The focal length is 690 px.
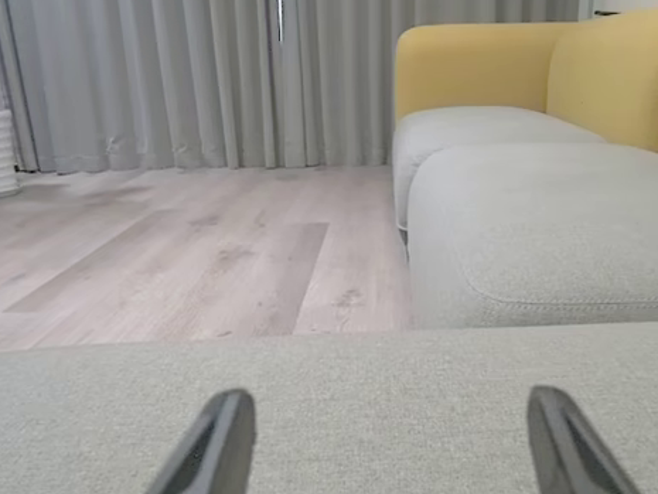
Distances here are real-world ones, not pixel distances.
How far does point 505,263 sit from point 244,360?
0.39 metres

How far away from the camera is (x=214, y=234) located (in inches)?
94.49

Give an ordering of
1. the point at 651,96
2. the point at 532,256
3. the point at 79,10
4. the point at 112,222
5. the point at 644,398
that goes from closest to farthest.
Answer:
1. the point at 644,398
2. the point at 532,256
3. the point at 651,96
4. the point at 112,222
5. the point at 79,10

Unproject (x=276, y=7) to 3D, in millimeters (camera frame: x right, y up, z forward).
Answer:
(-248, 1170, 3676)

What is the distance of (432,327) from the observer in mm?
813

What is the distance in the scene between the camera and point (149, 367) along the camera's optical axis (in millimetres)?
444

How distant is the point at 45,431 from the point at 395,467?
19.3cm

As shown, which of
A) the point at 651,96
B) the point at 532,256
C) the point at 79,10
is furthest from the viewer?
the point at 79,10

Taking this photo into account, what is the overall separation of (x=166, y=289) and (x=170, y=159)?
2.13 metres

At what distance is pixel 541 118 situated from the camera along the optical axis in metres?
2.28

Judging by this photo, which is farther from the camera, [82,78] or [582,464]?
[82,78]

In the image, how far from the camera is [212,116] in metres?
3.81

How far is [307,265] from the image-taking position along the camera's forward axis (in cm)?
201.9

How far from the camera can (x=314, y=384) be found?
1.311ft

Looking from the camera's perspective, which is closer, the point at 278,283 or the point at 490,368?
the point at 490,368

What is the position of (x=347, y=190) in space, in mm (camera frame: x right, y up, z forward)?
(86, 240, 3103)

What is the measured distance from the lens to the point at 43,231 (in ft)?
8.45

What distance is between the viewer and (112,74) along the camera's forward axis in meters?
3.80

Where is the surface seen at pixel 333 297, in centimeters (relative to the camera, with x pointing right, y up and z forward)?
(1.2, -12.8, 173.4)

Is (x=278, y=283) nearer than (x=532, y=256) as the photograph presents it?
No

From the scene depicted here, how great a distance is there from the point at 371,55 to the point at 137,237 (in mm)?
1809

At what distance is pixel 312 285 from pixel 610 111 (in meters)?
0.98

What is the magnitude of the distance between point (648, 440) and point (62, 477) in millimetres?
279
